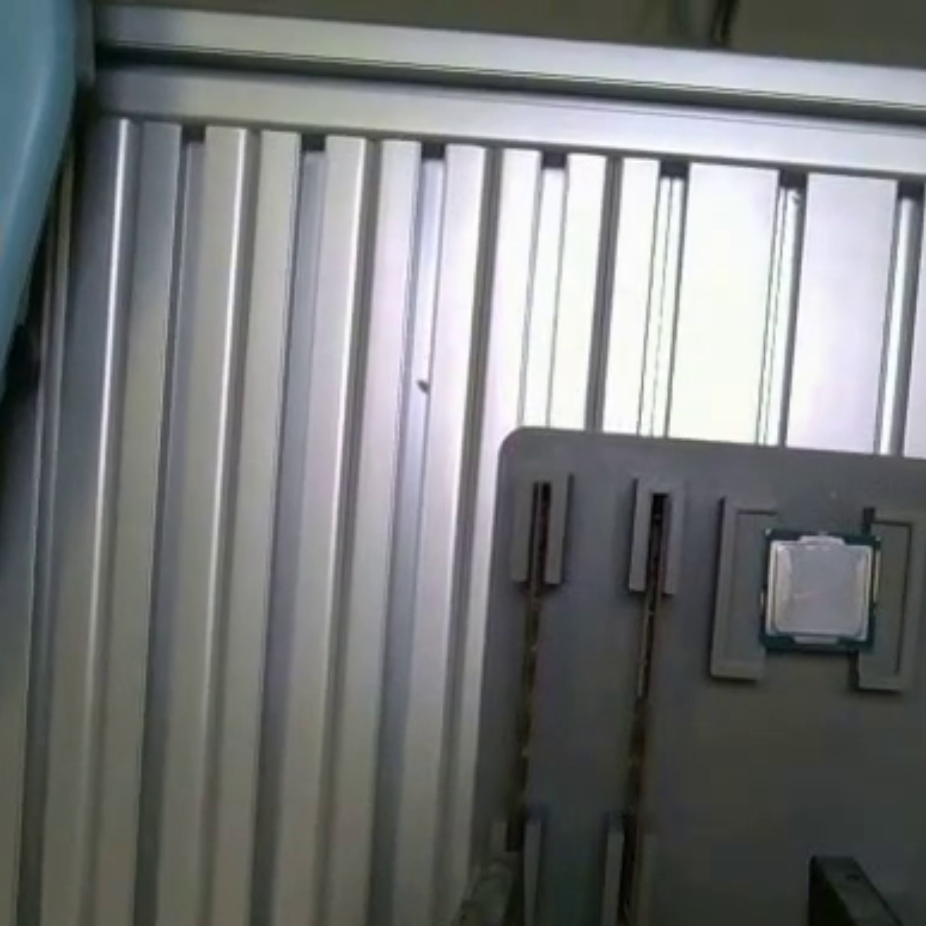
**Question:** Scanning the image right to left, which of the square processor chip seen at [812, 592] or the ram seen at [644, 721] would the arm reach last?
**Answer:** The ram

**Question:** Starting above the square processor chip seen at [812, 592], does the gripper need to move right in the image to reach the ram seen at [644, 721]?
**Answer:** No

